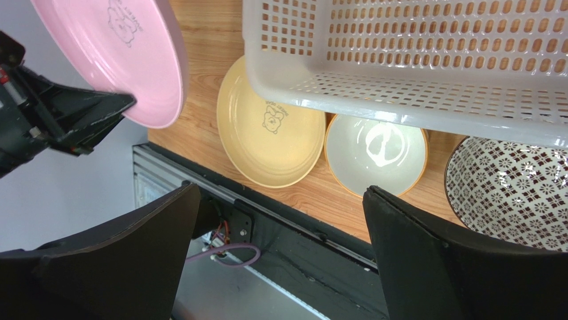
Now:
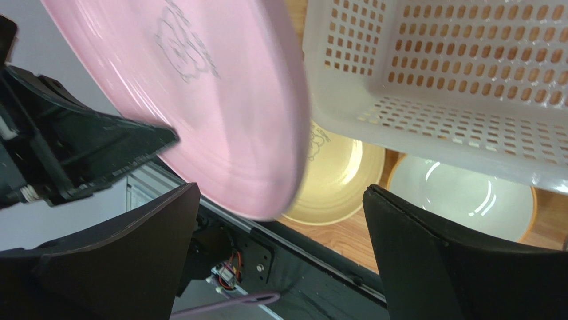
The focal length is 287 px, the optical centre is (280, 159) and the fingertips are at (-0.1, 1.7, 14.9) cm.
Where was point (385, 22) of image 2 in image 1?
[318, 10]
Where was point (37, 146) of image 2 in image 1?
[39, 109]
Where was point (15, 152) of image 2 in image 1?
[25, 112]
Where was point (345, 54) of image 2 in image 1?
[281, 39]
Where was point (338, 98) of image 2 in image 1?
[276, 74]
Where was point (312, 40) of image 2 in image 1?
[248, 29]
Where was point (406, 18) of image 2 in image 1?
[335, 5]
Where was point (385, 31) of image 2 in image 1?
[319, 18]
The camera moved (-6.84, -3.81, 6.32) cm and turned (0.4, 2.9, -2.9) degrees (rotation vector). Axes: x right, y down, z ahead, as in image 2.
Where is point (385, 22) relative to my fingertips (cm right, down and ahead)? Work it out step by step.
Match in image 1: (318, 10)
Lens distortion: small
Without the rotation = (318, 10) rotated by (-0.4, -2.9, 2.9) degrees = (311, 15)
Shift in x = 311 - 385 = -74 px
Pixels from centre = 311 - 280 = 31 px
Depth = (focal length · move right - pixels from centre · move ahead) / shift = (287 · (-6.84) - 31 · 6.32) / (-74) = (-1963.08 - 195.92) / (-74) = -2159 / (-74) = 29.2 cm
Right of the camera = (x - centre x) · depth / focal length = (385 - 280) · 29.2 / 287 = 10.7 cm
Down from the camera = (y - centre y) · depth / focal length = (22 - 159) · 29.2 / 287 = -13.9 cm
From the fingertips = (right, down, depth) - fingertips = (10.7, -13.9, 29.2) - (-0.1, 1.7, 14.9) = (10.8, -15.6, 14.3) cm
If I closed now, would that point be between the fingertips? no
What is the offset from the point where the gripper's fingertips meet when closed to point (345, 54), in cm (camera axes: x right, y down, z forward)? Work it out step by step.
Match in image 1: (281, 39)
Lens distortion: small
Without the rotation = (281, 39) rotated by (-0.4, -2.9, 2.9) degrees = (272, 41)
Shift in x = 272 - 345 = -73 px
Pixels from centre = 272 - 280 = -8 px
Depth = (focal length · move right - pixels from centre · move ahead) / shift = (287 · (-6.84) - (-8) · 6.32) / (-73) = (-1963.08 - (-50.56)) / (-73) = -1912.52 / (-73) = 26.2 cm
Right of the camera = (x - centre x) · depth / focal length = (345 - 280) · 26.2 / 287 = 5.9 cm
Down from the camera = (y - centre y) · depth / focal length = (54 - 159) · 26.2 / 287 = -9.6 cm
From the fingertips = (right, down, depth) - fingertips = (5.9, -9.6, 26.2) - (-0.1, 1.7, 14.9) = (6.0, -11.3, 11.3) cm
If I closed now, would that point be between the fingertips? no
